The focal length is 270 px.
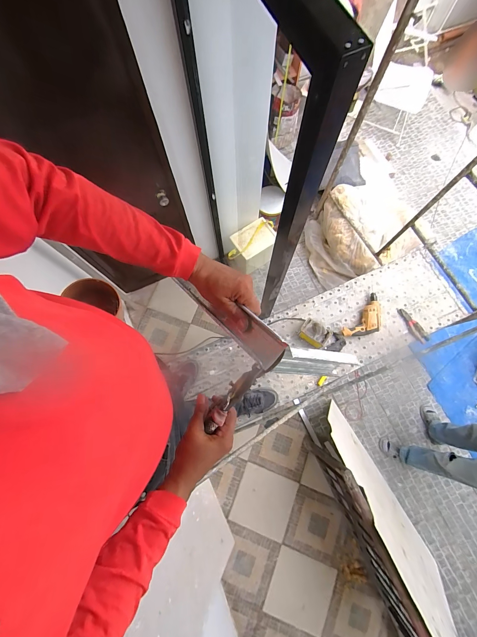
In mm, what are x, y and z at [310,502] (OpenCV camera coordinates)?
(543, 1389, 2074)

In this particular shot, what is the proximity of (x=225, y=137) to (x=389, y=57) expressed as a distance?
2.878 ft

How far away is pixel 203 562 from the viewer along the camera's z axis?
1.56 meters

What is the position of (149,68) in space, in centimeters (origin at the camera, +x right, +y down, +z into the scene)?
(-33.5, -94.2, 103.9)

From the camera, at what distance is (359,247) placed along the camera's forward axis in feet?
7.14

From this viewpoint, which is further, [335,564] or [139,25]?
[335,564]

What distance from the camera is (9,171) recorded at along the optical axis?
26.4cm

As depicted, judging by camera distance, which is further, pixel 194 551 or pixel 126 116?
pixel 194 551

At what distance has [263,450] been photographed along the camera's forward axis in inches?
86.49

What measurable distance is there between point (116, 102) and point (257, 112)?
72.2cm

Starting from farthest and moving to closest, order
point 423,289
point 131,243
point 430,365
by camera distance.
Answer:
point 430,365 → point 423,289 → point 131,243

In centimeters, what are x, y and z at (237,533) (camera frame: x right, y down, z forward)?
(-0.4, 154.6, 198.5)

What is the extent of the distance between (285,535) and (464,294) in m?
2.00

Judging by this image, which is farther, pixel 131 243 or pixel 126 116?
pixel 126 116

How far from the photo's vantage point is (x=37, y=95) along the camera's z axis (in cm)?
119.4

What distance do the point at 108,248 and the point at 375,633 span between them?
2899 millimetres

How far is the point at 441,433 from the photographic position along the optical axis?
1.90m

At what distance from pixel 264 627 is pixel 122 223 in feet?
8.85

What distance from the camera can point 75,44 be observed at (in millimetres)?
1017

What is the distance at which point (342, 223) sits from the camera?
2.18 metres

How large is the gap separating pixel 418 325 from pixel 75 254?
1850mm

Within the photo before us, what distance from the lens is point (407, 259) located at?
1528 mm

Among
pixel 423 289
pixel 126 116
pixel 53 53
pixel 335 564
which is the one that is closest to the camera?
pixel 53 53
